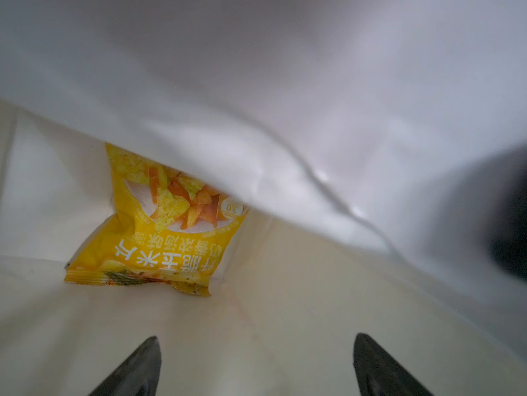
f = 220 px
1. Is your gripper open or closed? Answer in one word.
Open
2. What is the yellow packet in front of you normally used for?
It is used to hold a snack and keep it fresh.
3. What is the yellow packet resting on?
A pale, whitish surface
4. How much reach is still needed along the approach axis to get level with the crinkly yellow plastic snack packet seen at (153,240) (centimetres)? Reply in plain English.
Looks like 14.8 cm.
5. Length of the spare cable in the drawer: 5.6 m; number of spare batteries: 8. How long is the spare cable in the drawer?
5.6 m
